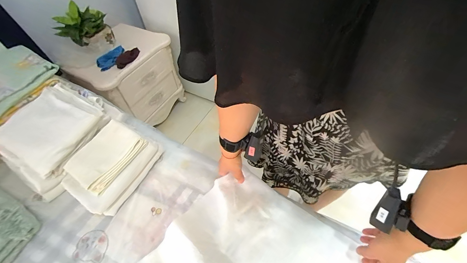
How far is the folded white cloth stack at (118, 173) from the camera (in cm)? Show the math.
Opposite edges: (136, 132), (80, 203)
Actual size ≈ 25.6 cm
Size in pixels = √((136 - 80)² + (203 - 132)²) = 90 px
Focal length ≈ 220 px
Depth = focal length · actual size / size in pixels = 220 · 25.6 / 90 = 62.6 cm
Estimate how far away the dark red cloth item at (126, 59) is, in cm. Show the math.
Opposite edges: (116, 65), (139, 49)
Actual size ≈ 13.1 cm
Size in pixels = √((139 - 116)² + (65 - 49)²) = 28 px
Depth = focal length · actual size / size in pixels = 220 · 13.1 / 28 = 102.9 cm
